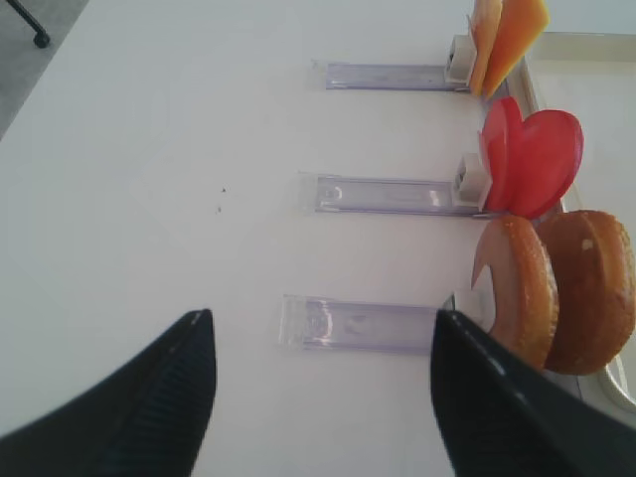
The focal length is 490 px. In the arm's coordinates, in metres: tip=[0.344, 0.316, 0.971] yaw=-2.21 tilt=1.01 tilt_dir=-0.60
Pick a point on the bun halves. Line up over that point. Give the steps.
Bun halves: at (517, 289)
Where the gripper would land: (340, 470)
Gap right in the image ≈ 0.092 m
Gap up in the image ≈ 0.065 m
Image right, in the arm's axes = (cos(yaw), sin(yaw)) = (cos(-2.21), sin(-2.21)) = (-0.597, -0.803)
Image up, in the arm's axes = (-sin(yaw), cos(yaw)) = (0.803, -0.597)
Move = gap right × image right + gap up × image up = 0.092 × (-0.597, -0.803) + 0.065 × (0.803, -0.597) = (-0.003, -0.113) m
Target = tip + move = (0.344, 0.316) + (-0.003, -0.113) = (0.341, 0.203) m
Length of the move = √((-0.003)² + (-0.113)²) = 0.113 m
Lined up already (within 0.02 m)? 0.113 ≥ 0.02, so no
